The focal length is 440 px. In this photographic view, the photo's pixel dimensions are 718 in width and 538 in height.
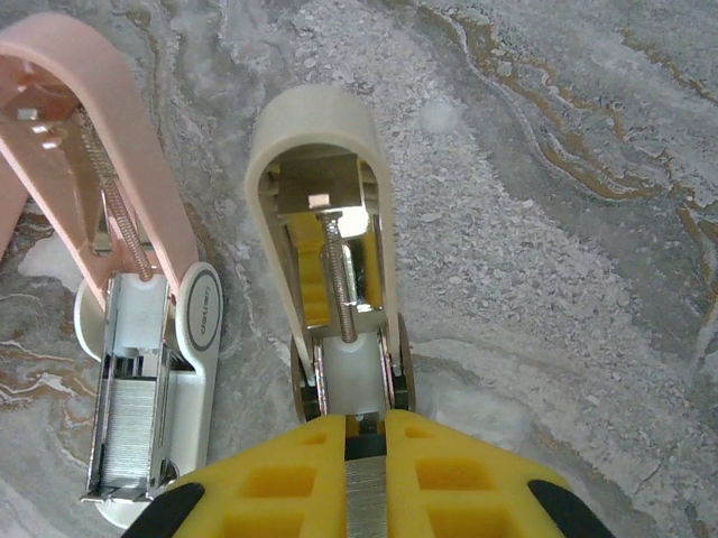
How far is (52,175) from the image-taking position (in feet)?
0.284

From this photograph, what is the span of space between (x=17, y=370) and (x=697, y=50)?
234mm

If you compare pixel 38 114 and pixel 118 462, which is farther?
pixel 118 462

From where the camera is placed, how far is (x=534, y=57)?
0.476 feet

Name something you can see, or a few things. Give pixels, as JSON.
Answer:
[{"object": "ribbed grey staple strip", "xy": [366, 499]}]

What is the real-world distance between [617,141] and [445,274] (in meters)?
0.070

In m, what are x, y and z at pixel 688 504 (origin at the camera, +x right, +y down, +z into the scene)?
(0.083, 0.060, 0.110)

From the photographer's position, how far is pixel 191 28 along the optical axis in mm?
153

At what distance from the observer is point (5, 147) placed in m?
0.078

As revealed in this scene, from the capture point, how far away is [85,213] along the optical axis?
9.6 cm

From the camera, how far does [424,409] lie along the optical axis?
11.8 centimetres

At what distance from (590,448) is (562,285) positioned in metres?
0.044

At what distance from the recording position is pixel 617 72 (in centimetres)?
14.2

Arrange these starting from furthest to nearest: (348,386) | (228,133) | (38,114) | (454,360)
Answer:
(228,133)
(454,360)
(348,386)
(38,114)

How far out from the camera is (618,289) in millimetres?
124

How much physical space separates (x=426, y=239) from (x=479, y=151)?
34 millimetres

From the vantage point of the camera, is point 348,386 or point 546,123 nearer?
point 348,386

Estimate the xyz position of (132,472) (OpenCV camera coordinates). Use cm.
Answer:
(-5.3, 4.8, 10.2)
